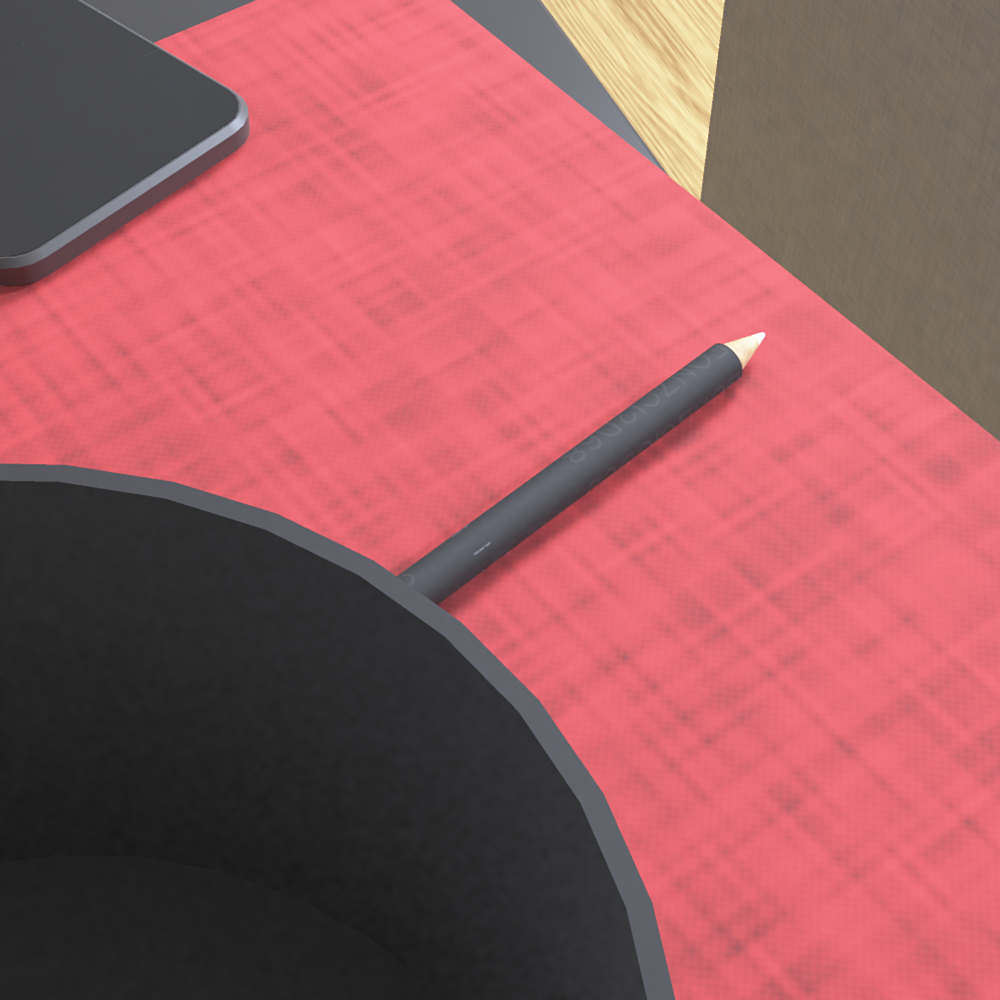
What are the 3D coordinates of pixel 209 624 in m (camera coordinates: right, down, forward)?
(-0.040, 0.017, 0.270)

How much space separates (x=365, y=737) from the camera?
0.271 meters

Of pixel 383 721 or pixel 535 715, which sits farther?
pixel 383 721

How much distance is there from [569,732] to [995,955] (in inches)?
3.16

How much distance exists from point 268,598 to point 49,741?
0.058m

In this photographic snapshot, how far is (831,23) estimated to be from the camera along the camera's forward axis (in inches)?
41.77

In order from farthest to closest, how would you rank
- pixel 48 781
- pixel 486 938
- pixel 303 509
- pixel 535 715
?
1. pixel 303 509
2. pixel 48 781
3. pixel 486 938
4. pixel 535 715

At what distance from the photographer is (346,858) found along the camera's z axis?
299mm

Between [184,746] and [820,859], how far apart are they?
0.109 m

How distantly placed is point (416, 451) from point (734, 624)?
2.87 inches

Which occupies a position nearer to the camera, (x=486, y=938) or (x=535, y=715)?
(x=535, y=715)

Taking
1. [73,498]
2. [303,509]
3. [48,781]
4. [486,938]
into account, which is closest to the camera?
[73,498]

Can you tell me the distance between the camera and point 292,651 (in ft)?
0.874

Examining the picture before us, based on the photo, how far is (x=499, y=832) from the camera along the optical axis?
0.836 ft

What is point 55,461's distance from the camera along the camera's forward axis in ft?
1.258

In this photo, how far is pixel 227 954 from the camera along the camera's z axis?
1.020 feet

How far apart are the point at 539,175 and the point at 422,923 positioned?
0.202 m

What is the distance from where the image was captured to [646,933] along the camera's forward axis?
213 mm

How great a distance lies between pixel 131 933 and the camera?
1.027 feet

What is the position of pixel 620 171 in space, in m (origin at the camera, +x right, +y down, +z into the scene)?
(0.027, -0.074, 0.443)

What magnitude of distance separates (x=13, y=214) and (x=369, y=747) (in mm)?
194

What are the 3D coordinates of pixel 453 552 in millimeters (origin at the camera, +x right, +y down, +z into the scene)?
(-9, 10, 359)

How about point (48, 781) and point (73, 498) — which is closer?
point (73, 498)
